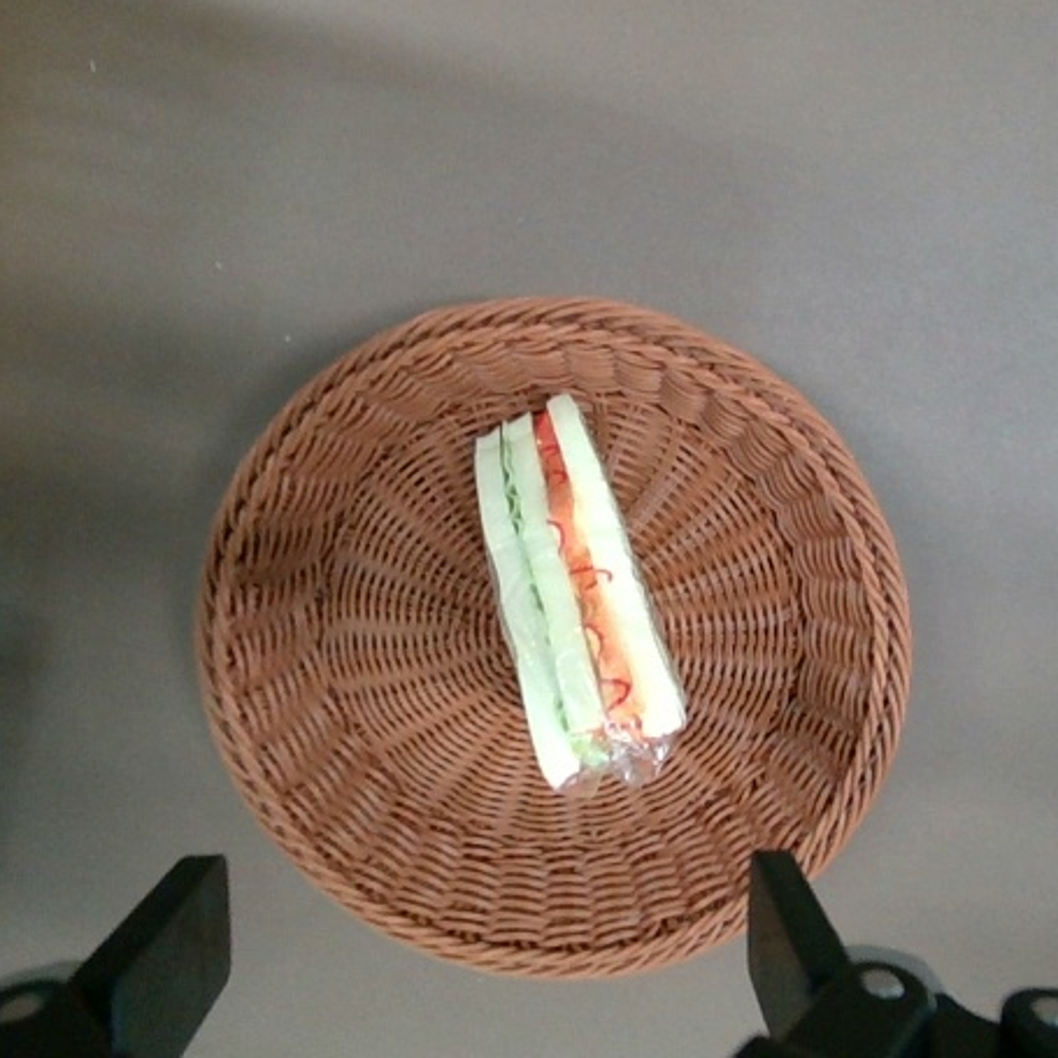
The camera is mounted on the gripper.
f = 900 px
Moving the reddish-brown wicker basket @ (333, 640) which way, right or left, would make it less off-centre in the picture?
Right
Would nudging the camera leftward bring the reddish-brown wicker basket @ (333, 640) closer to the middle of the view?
Yes
